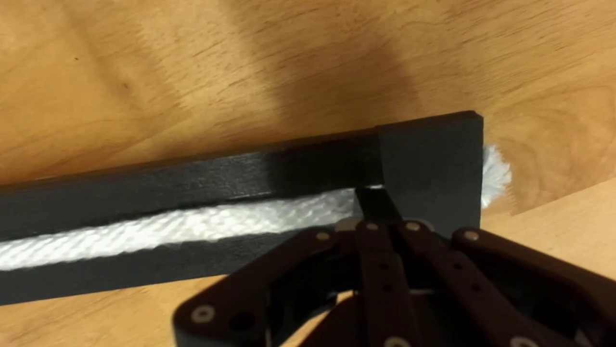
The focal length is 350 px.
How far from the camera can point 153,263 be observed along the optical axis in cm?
19.2

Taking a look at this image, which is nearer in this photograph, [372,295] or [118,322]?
[372,295]

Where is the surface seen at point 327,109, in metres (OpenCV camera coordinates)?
(0.011, -0.041, 0.218)

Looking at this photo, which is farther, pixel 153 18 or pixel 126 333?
pixel 126 333

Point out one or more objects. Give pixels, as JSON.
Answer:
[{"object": "rope", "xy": [216, 224]}]

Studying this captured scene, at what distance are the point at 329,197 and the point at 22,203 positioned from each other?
0.158 m

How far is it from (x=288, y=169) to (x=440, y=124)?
0.073m

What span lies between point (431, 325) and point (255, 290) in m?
0.045

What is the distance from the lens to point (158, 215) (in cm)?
18.2

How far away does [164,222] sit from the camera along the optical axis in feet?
0.600

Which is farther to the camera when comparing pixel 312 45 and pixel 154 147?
pixel 154 147

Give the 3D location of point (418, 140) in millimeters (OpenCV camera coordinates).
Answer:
(50, -16, 162)

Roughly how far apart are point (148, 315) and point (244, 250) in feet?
0.482

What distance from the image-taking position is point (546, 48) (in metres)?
0.205

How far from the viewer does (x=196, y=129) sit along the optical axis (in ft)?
0.732

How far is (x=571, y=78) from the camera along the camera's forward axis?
0.693 ft

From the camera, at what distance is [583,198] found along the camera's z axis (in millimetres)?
239

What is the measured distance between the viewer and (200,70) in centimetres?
21.0
